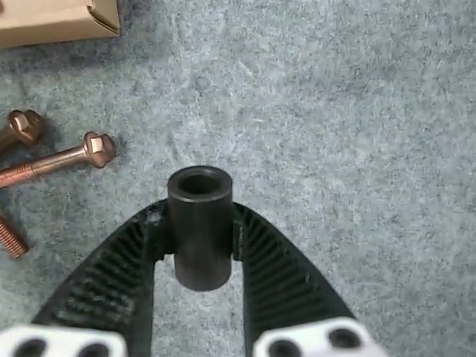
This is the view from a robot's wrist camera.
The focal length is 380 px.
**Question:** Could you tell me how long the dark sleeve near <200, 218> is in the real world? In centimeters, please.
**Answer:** 4.2 centimeters

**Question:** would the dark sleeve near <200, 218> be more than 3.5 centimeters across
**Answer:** nope

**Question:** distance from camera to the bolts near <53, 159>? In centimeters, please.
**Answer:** 20.7 centimeters

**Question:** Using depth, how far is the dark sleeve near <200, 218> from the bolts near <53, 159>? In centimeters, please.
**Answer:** 12.5 centimeters

